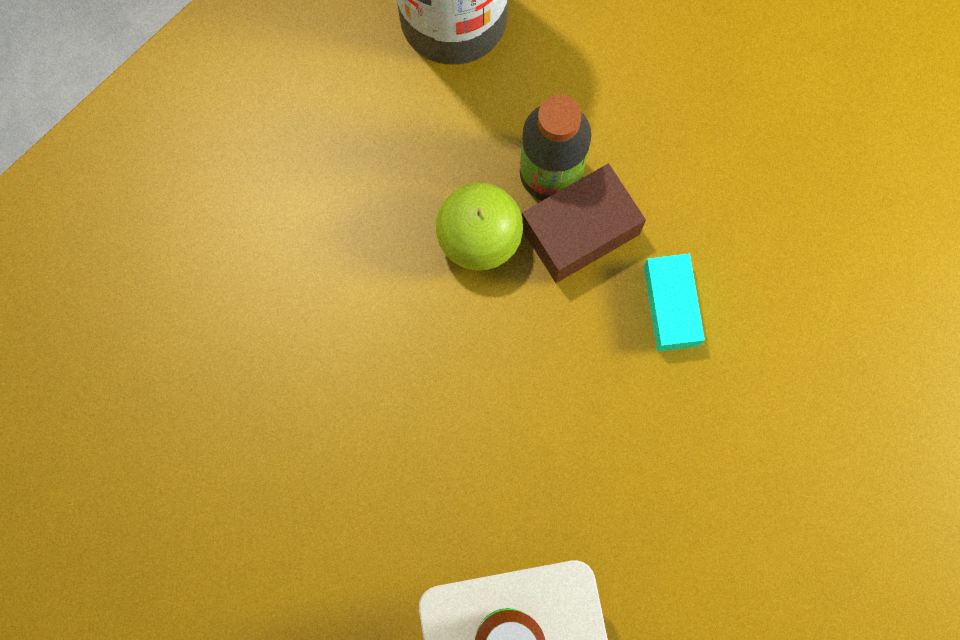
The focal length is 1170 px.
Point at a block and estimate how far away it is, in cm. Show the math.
Pixel: (582, 223)
Endpoints: (535, 250), (629, 195)
Apparent size = √((629 - 535)² + (250 - 195)²) = 109 px
Real size ≈ 8.2 cm
Depth = focal length × real size / apparent size = 1170 × 8.2 / 109 = 88.0 cm
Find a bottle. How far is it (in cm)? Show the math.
Pixel: (554, 146)
Endpoints: (522, 145), (587, 151)
Apparent size = √((587 - 522)² + (151 - 145)²) = 65 px
Real size ≈ 4.7 cm
Depth = focal length × real size / apparent size = 1170 × 4.7 / 65 = 84.6 cm
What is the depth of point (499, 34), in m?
0.940
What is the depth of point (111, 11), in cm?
171.4
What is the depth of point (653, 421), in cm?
87.9
